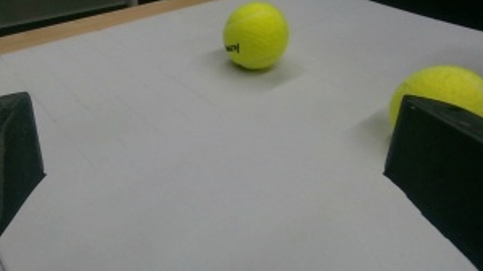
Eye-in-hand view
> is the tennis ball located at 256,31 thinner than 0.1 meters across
yes
